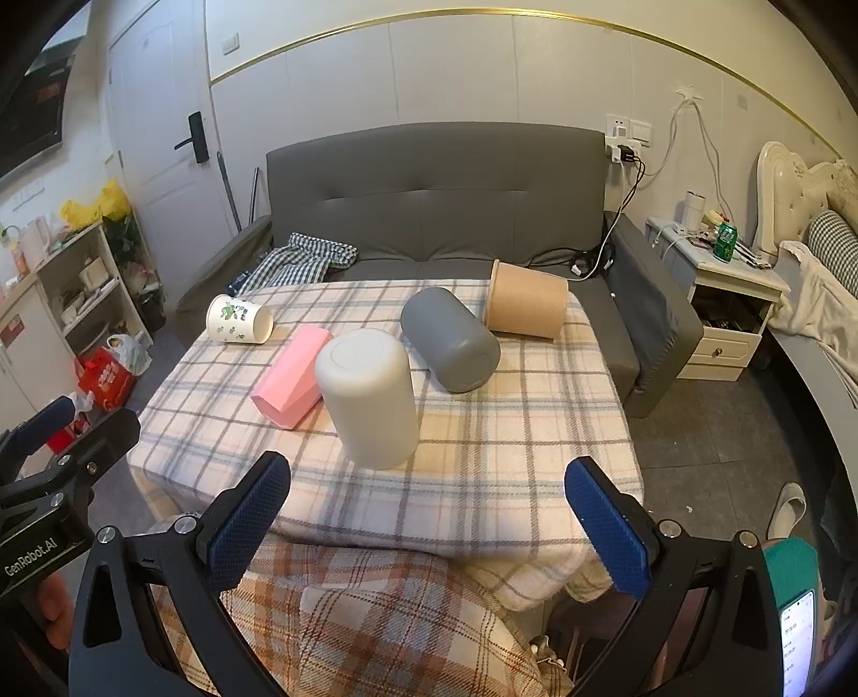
Compare the depth of the brown paper cup seen at (525, 301) and the dark grey cup seen at (463, 354); which is closer to the camera?
The dark grey cup.

How long is the dark grey cup seen at (463, 354) in actual size? Round it.
12 centimetres.

For my lab report, what is the width of the dark grey cup seen at (463, 354)? Round it.
7 centimetres.

